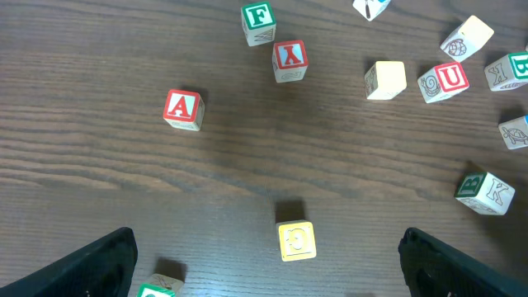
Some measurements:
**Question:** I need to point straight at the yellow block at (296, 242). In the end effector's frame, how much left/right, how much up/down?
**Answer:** 2.7 cm right; 10.2 cm down

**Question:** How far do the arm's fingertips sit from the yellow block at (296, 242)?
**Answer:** 14.6 cm

